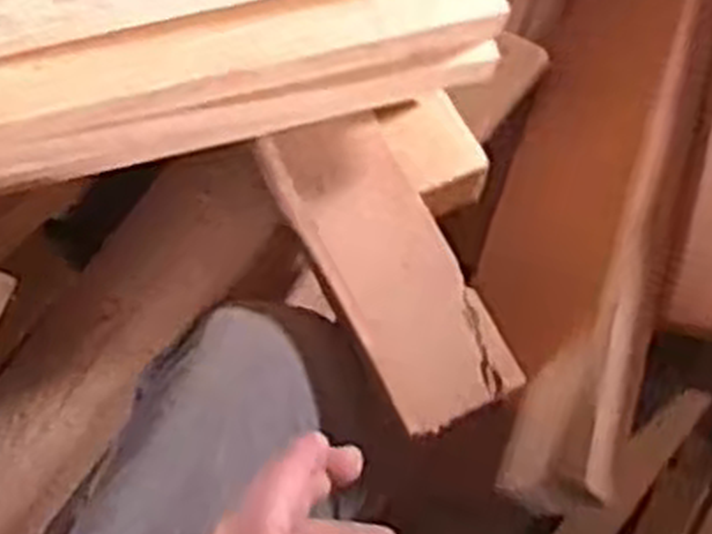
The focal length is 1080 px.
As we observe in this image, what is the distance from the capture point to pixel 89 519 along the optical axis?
0.630m

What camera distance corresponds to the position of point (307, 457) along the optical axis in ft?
1.722

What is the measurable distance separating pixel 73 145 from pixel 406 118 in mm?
224

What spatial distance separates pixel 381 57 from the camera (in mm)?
609

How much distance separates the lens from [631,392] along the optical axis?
0.669 metres

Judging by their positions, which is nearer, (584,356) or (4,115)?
(4,115)

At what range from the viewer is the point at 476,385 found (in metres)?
0.643

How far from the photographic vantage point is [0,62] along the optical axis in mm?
564

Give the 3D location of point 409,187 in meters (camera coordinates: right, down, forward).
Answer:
(0.033, -0.049, 0.675)

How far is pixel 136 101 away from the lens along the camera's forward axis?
0.585 m

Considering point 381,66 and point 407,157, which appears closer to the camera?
point 381,66

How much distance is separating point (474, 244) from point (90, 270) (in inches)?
11.66

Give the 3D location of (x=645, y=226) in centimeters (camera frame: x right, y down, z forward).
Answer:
(18.2, -2.7, 71.3)

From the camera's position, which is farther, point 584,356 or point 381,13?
point 584,356

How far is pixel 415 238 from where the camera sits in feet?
2.192

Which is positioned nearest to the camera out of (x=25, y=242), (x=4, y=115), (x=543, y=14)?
(x=4, y=115)

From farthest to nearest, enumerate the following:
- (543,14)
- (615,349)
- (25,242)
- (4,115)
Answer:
(543,14) → (25,242) → (615,349) → (4,115)

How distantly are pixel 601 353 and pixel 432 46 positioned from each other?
207mm

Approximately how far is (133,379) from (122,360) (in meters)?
0.017

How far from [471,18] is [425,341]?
18.9 cm

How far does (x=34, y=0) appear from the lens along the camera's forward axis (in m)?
0.566

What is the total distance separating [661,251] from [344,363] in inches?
8.91

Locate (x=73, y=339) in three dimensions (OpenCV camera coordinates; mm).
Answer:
(-197, 51, 744)
